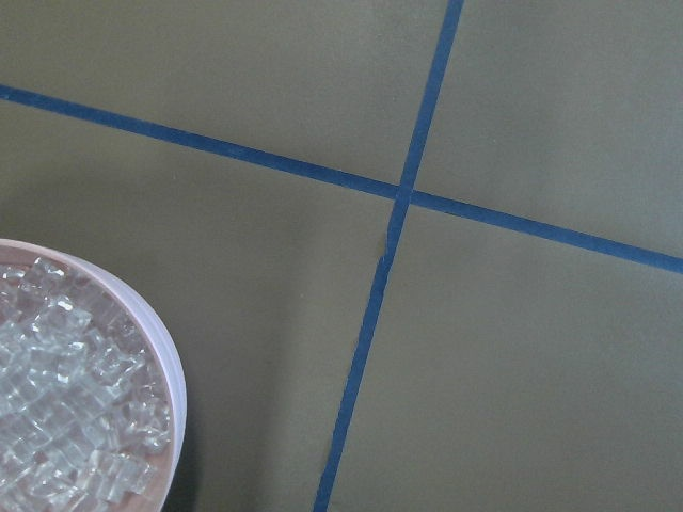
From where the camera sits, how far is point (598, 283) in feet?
1.130

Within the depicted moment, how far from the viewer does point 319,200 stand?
34.7cm

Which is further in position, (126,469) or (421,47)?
(421,47)

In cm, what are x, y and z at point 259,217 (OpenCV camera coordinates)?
(-5.9, -2.6, 34.8)

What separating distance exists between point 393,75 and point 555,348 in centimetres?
22.2

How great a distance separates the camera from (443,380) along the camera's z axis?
35.0 centimetres

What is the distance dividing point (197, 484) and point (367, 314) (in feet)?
0.575

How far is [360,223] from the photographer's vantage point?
0.347 meters

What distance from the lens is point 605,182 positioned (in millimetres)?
341

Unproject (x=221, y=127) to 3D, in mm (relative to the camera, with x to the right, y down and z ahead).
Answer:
(-85, -89, 346)

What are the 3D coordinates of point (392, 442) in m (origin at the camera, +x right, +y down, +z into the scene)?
(0.035, 0.135, 0.353)

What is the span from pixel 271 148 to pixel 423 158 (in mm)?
106

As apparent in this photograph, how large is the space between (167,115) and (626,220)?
329 mm

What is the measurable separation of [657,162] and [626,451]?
0.671 ft

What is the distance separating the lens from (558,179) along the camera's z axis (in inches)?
13.46

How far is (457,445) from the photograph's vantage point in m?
0.352

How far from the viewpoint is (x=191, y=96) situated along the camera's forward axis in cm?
34.6

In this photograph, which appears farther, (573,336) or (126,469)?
(573,336)

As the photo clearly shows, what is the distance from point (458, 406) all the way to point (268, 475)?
0.477ft

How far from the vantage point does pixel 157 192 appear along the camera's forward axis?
349 millimetres
